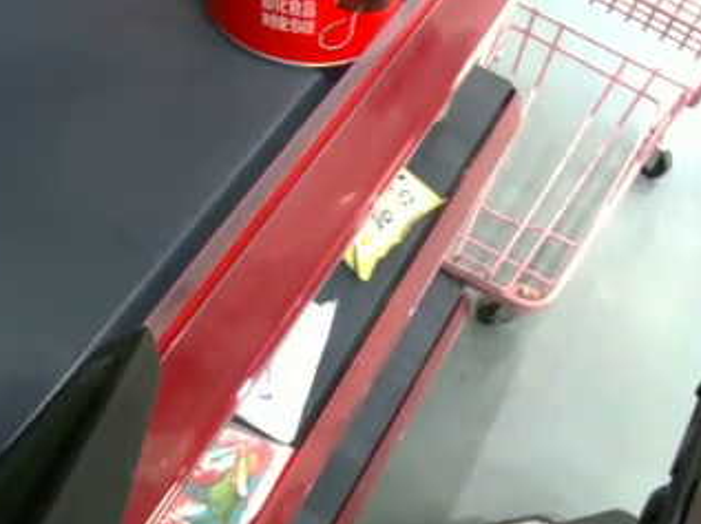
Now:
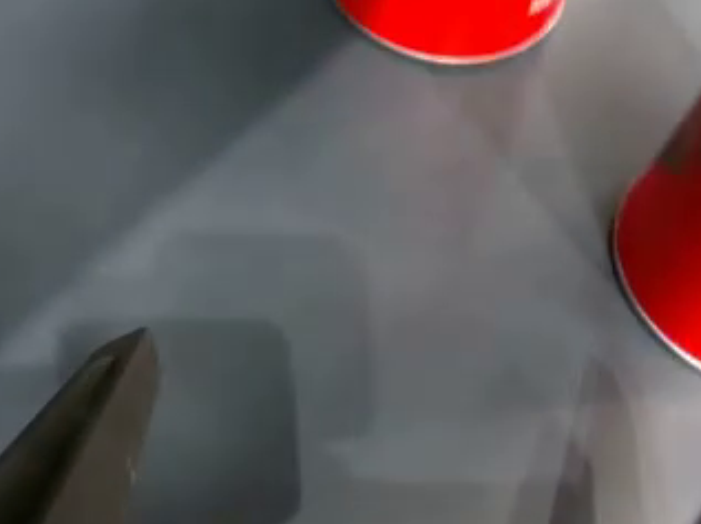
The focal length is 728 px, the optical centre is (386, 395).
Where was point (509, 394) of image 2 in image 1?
[139, 66]
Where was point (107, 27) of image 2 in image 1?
out of view
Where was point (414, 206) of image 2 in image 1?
out of view
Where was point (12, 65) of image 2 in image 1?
out of view
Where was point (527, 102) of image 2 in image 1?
out of view
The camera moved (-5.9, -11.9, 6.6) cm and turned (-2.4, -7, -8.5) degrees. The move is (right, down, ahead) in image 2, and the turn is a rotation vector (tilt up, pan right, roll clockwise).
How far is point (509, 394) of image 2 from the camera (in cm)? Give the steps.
Same point in image 1: (139, 66)
Lens distortion: small
With the camera's turn undone = (139, 66) rotated by (2.4, 7, 8.5) degrees = (283, 13)
Parallax in y = 13 - 394 = -381 px
Pixels from centre = 13 - 395 = -382 px
Depth = (focal length · move down - pixels from centre · move ahead) / parallax = (728 · (-11.9) - (-382) · 6.6) / (-381) = (-8663.2 - (-2521.2)) / (-381) = -6142 / (-381) = 16.1 cm
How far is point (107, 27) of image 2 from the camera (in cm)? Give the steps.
Same point in image 1: out of view, so can't triangulate
Depth ≈ 18.7 cm
